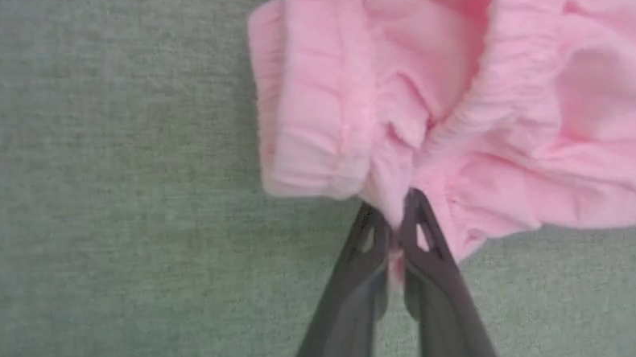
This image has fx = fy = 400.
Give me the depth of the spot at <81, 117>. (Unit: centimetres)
About 11.9 centimetres.

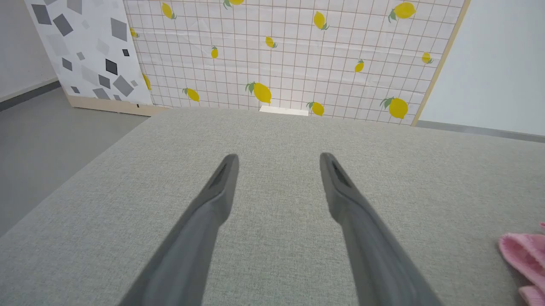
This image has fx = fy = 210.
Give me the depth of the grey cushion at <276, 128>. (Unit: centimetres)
About 38.5 centimetres.

